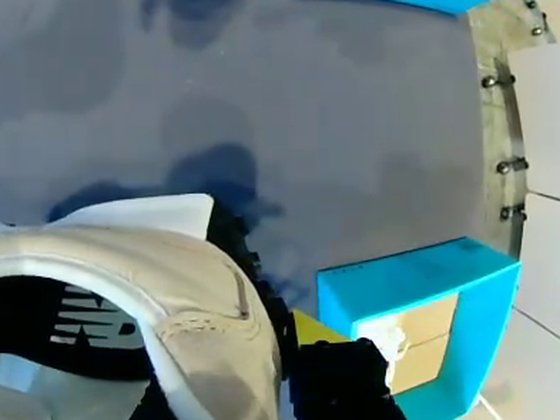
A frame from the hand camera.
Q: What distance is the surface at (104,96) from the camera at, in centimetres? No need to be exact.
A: 33 centimetres
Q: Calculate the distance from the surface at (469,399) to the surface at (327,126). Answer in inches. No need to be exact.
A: 24 inches
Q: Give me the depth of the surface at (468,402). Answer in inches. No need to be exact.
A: 17 inches
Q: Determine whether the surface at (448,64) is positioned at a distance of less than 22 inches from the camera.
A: Yep
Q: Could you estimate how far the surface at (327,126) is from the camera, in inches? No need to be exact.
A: 15 inches
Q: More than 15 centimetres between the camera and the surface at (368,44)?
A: Yep
